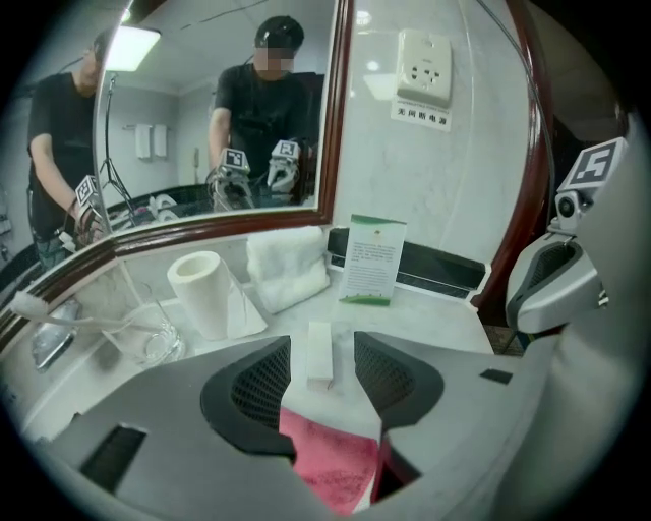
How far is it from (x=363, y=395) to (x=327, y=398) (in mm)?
41

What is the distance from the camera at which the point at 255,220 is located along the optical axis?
228 millimetres

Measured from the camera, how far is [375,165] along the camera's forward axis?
0.768 feet

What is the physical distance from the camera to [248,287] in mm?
266

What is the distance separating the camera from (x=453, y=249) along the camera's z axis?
0.243 meters

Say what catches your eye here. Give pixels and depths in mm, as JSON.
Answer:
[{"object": "counter", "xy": [437, 305], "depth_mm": 263}, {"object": "soap", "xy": [319, 353], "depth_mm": 141}]

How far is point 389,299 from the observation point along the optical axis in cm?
25.4

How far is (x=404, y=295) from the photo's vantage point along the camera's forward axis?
288 millimetres

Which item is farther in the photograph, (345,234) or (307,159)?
(345,234)

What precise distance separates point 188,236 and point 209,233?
0.101 ft

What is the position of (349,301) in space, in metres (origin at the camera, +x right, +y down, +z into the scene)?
(0.048, 0.076, 0.258)

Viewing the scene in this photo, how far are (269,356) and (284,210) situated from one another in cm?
22.4

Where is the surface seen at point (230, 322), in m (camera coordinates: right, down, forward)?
(-0.111, 0.078, 0.163)

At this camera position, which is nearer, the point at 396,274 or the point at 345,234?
the point at 396,274

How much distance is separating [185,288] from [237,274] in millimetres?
125

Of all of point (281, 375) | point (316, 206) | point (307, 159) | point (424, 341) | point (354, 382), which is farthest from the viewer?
point (316, 206)

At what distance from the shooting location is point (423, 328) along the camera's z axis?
217mm

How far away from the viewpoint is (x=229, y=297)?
15.4 centimetres
